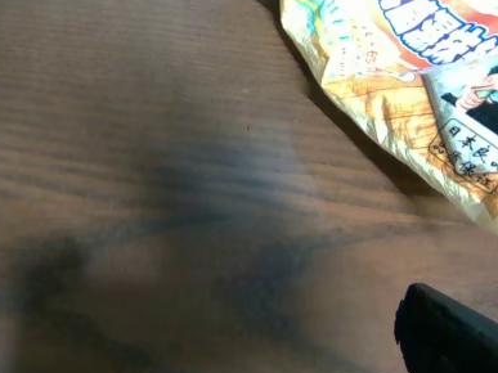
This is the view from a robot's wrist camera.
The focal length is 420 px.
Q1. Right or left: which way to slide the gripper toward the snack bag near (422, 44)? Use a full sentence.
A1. The lateral correction needed for the snack bag near (422, 44) is to the right.

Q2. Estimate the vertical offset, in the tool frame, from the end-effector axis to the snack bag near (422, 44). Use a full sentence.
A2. The up/down move of the end effector in its own frame that lines it up with the snack bag near (422, 44) is 35 mm up.

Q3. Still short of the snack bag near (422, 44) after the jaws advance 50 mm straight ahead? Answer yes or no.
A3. yes

